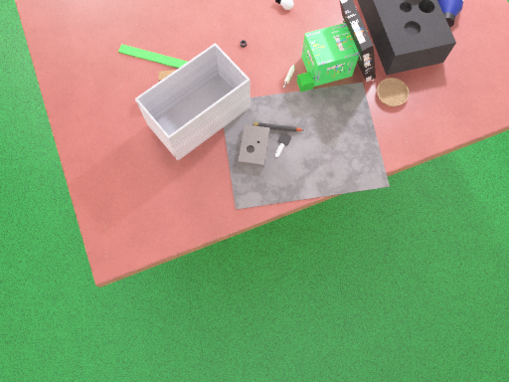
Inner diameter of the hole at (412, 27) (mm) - 31mm
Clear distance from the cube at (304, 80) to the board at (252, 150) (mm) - 102mm
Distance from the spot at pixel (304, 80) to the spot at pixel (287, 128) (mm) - 101mm
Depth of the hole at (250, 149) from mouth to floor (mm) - 10mm
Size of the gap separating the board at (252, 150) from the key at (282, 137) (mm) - 17mm
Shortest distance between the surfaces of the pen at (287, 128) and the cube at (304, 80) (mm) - 77mm
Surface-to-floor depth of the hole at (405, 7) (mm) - 13mm
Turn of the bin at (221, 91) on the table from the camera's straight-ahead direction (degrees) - 51 degrees
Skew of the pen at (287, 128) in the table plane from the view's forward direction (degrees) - 82 degrees
